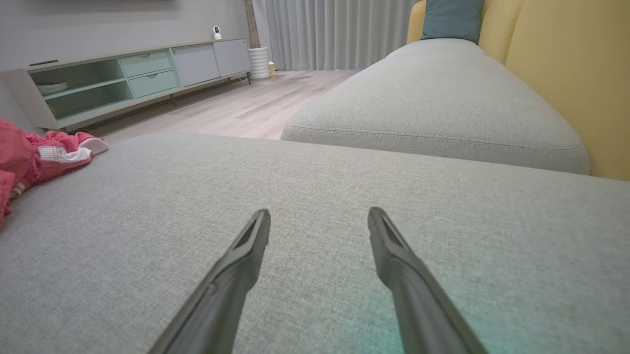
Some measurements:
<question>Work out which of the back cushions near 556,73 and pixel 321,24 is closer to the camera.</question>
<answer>back cushions near 556,73</answer>
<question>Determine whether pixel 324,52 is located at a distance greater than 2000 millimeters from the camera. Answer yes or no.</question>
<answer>Yes</answer>
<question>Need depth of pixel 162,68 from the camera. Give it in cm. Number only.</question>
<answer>195.8</answer>
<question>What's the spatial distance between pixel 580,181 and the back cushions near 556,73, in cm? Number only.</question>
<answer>57.6</answer>
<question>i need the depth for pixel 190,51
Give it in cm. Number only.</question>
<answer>214.6</answer>
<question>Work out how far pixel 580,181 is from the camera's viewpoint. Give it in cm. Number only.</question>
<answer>19.9</answer>
